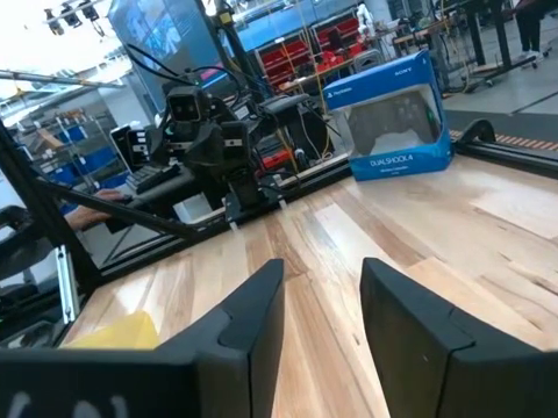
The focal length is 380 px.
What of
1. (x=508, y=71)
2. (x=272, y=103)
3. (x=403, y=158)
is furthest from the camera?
(x=508, y=71)

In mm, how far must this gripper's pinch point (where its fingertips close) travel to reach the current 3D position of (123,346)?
384

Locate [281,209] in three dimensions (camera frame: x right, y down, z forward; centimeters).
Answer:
(0.6, 0.1, 76.1)

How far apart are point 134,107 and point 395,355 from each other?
5.473 metres

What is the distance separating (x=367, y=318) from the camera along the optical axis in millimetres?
94

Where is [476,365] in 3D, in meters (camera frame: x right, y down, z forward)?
(0.028, 0.022, 0.053)

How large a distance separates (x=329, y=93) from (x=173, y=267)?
429 millimetres

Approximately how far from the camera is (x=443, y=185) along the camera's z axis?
56.6cm

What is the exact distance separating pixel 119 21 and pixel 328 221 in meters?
1.263

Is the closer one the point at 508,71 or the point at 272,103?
the point at 272,103

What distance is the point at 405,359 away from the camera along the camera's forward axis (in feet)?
0.238

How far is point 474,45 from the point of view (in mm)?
4387

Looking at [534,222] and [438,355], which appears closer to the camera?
[438,355]

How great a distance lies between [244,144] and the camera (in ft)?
1.965

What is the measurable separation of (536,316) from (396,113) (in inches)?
16.29

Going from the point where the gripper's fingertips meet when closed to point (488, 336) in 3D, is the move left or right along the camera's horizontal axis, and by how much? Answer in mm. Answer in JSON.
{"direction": "right", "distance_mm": 22}

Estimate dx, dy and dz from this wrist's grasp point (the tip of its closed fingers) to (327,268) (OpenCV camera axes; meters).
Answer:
(0.049, 0.058, 0.372)

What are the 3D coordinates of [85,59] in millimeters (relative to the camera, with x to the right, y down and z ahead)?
(-2382, -1841, 4643)

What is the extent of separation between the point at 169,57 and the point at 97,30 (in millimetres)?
4240

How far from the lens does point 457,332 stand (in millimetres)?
62

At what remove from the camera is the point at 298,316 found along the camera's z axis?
412mm

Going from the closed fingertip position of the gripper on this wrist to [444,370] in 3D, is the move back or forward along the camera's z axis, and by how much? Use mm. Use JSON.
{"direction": "back", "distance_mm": 51}

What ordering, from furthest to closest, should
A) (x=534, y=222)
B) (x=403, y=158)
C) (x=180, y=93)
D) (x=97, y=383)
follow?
1. (x=403, y=158)
2. (x=180, y=93)
3. (x=534, y=222)
4. (x=97, y=383)

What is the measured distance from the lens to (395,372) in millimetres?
78

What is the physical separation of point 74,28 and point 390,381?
5548mm

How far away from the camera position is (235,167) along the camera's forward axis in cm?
72.7

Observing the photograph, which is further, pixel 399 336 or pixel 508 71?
pixel 508 71
